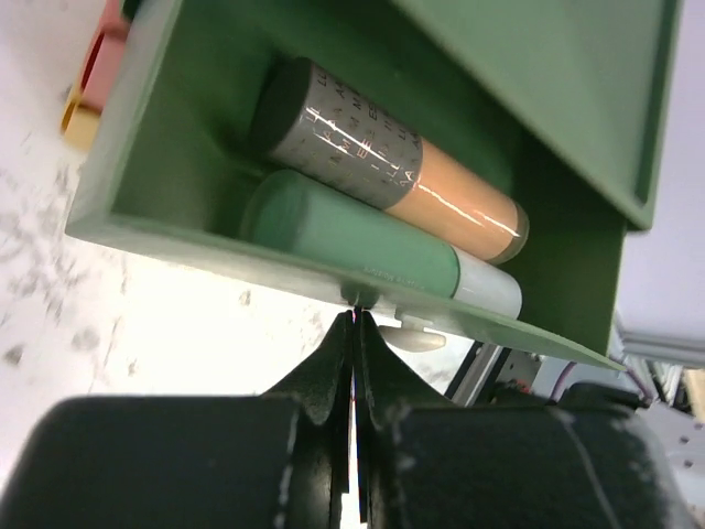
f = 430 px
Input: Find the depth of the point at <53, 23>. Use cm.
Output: The camera is 22.4 centimetres from the point at <53, 23>.
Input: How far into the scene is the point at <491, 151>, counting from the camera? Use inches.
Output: Around 8.4 inches.
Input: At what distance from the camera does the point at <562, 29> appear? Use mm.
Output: Approximately 126 millimetres.
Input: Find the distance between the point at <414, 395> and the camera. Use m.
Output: About 0.079 metres.
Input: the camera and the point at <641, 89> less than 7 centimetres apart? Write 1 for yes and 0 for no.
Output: 0
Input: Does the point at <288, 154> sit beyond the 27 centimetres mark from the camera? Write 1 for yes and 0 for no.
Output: 0
